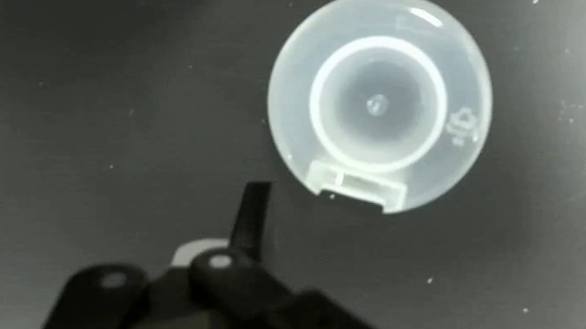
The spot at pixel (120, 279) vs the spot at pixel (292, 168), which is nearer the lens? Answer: The closer one is the spot at pixel (120, 279).
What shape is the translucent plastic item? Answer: Round
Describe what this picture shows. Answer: A round, translucent whitish plastic item that looks like a lid lies on a dark grey surface, with black gripper parts at the lower left.
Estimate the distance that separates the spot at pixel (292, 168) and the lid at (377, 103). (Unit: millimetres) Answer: I get 39 millimeters.
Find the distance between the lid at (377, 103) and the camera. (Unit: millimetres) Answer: 211 millimeters from the camera.
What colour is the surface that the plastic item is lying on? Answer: Dark grey
